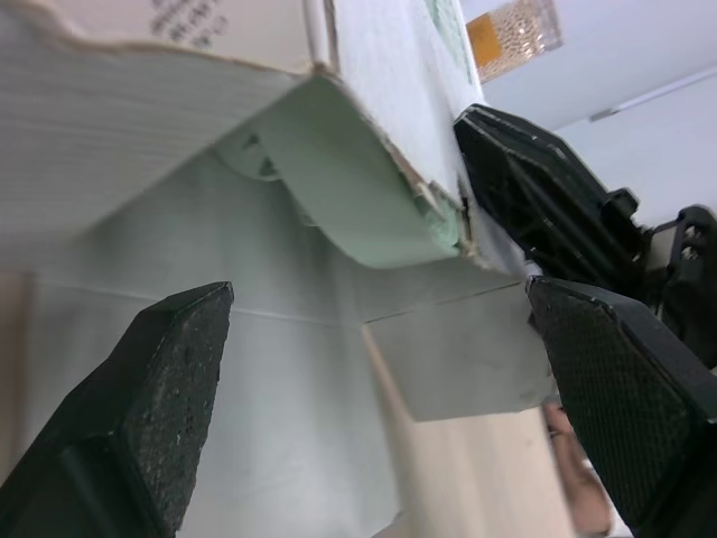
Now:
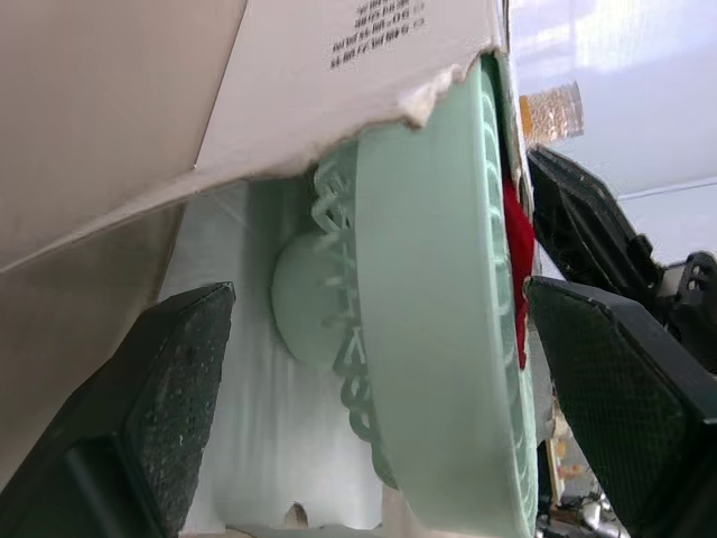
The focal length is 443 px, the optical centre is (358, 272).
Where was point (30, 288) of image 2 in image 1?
out of view
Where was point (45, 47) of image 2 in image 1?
out of view
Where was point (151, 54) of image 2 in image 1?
out of view
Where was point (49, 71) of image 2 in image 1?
out of view
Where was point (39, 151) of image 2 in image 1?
out of view
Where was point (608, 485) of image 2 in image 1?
on the gripper
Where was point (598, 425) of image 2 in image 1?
on the gripper
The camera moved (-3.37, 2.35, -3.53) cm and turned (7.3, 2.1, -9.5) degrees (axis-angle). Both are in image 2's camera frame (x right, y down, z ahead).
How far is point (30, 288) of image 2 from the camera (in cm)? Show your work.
Match in image 1: out of view, so can't triangulate
Depth ≈ 7.9 cm
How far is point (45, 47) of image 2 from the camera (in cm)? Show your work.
Match in image 1: out of view, so can't triangulate
Depth ≈ 9.1 cm
